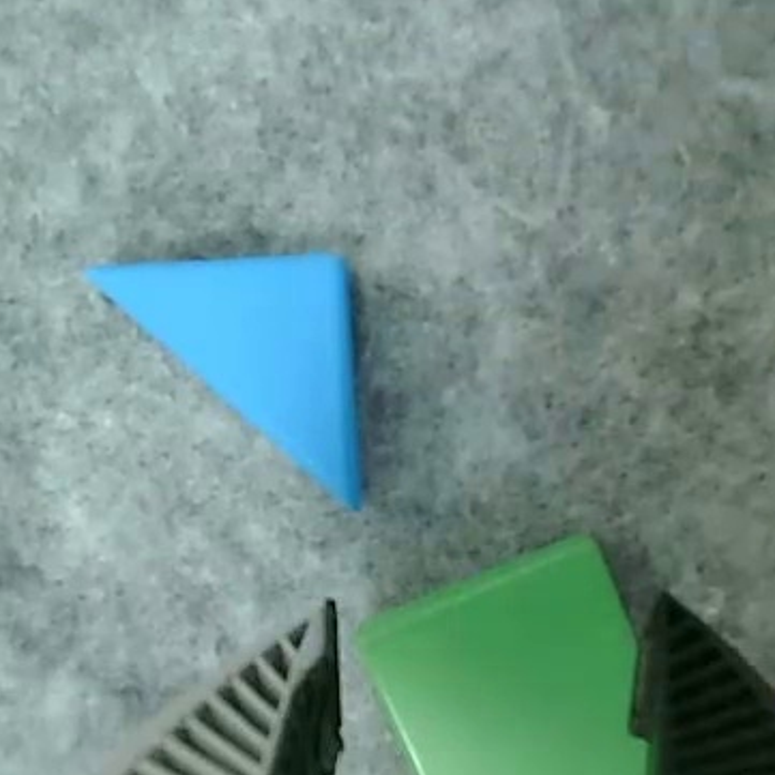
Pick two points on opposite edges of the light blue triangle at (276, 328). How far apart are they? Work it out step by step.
Real size ≈ 2.2 cm
Edges: (220, 393), (340, 256)
Size in the image = √((340 - 220)² + (393 - 256)²) = 182 px
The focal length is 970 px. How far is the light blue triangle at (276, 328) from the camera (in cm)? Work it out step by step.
Depth = focal length × real size / size in the image = 970 × 2.2 / 182 = 11.7 cm
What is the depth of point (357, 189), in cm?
11.8
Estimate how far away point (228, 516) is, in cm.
13.1
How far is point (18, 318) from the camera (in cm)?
12.4
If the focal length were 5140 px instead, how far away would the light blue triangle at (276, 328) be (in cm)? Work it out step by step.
Depth = focal length × real size / size in the image = 5140 × 2.2 / 182 = 62.1 cm
